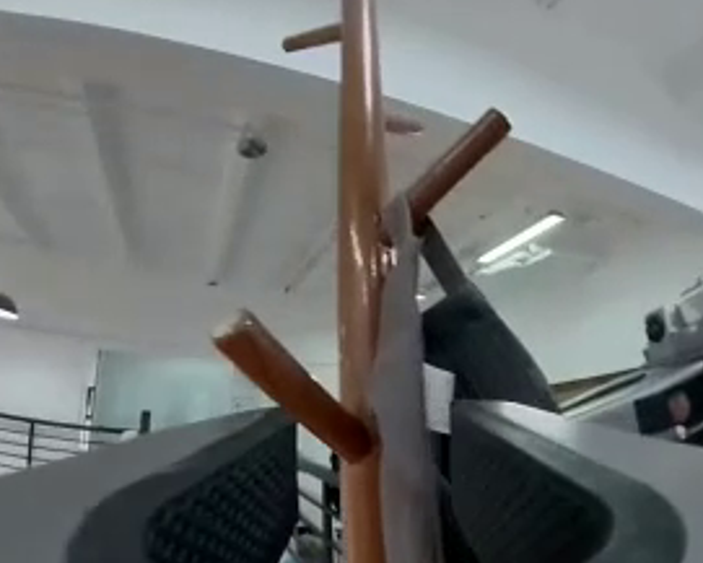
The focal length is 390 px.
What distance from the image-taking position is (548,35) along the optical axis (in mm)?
1553

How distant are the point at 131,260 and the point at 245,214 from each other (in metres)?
2.368

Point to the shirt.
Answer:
[411, 424]

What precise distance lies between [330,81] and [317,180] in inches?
108.01

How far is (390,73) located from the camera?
99.6 centimetres

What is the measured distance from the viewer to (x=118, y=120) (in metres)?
2.764

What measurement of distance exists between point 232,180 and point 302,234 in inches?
47.91

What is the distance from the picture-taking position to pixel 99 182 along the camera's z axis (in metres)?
3.565

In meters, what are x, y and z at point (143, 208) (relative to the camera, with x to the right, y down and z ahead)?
(-2.318, -0.749, 4.061)

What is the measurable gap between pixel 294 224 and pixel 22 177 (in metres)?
3.027

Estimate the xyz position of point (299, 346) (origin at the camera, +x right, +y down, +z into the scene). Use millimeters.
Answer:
(-849, 1068, 6452)

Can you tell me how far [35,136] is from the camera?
2.837 metres

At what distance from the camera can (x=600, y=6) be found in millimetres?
1639

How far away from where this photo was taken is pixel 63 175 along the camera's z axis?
11.180 feet

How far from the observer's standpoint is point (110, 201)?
3.853 m
